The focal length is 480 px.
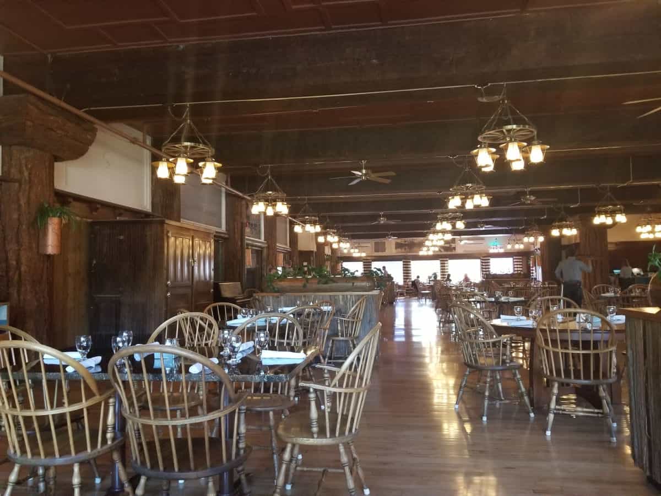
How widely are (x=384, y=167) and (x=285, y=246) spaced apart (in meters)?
7.22

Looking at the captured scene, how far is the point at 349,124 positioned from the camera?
717 cm

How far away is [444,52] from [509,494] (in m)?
3.62

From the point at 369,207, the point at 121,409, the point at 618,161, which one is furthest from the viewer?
the point at 369,207

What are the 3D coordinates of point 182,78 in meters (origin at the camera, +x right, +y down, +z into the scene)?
(-1.46, -1.67, 4.76)

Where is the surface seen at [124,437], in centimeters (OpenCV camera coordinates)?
(-101, 92, 237)

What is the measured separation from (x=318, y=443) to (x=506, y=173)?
9.06 m

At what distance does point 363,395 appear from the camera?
239 cm

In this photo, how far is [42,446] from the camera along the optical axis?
7.02 feet

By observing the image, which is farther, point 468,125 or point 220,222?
point 220,222

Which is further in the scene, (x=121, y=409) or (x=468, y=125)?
(x=468, y=125)

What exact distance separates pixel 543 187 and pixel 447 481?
344 inches

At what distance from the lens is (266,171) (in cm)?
985

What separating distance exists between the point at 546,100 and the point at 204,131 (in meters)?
4.82

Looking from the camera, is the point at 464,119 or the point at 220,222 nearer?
the point at 464,119

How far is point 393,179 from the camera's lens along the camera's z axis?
10555 mm

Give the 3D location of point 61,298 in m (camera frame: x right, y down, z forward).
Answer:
(-3.67, 0.70, 6.62)

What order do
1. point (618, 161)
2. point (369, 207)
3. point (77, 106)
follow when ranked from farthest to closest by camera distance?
point (369, 207) → point (618, 161) → point (77, 106)

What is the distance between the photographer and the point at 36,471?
2.83 m

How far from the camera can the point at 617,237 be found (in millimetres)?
17984

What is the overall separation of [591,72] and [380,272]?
16.7 feet

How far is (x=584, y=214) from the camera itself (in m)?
14.2

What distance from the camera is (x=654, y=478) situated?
2576mm
